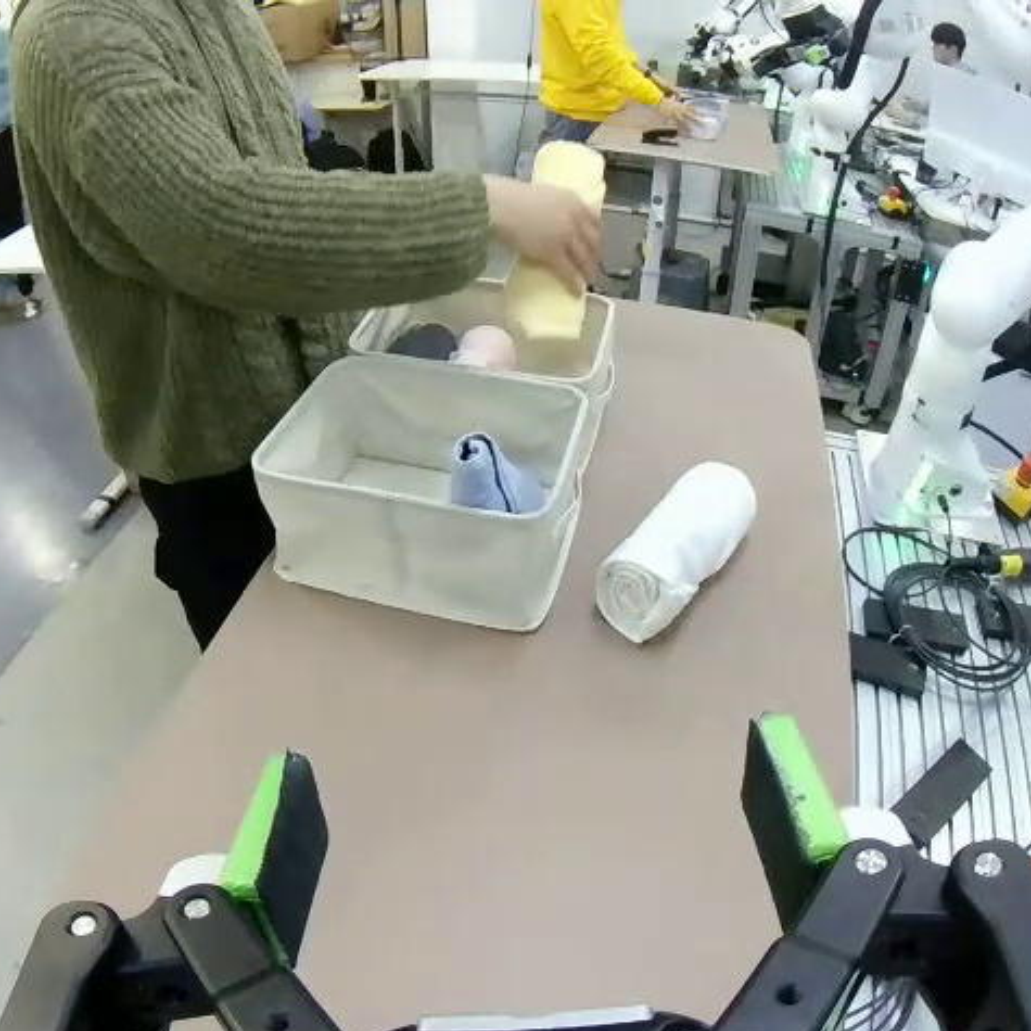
Quick one: depth of the white roll located at (695,530)? A rough figure will do. Answer in a sentence.
From the lens, the white roll located at (695,530) is about 71 cm away.

The white roll located at (695,530): how wide? A rough figure will do. Answer in a sentence.
The white roll located at (695,530) is roughly 8 cm across.

What's the camera's distance to the blue towel located at (487,482)? A rough figure will do. Answer in a sentence.
From the viewpoint of this photo, the blue towel located at (487,482) is 64 cm away.

What's the straight distance from the white roll located at (695,530) over to the blue towel located at (487,482)? A rough figure will do. Answer in a sentence.
The white roll located at (695,530) and the blue towel located at (487,482) sit about 22 cm from each other.

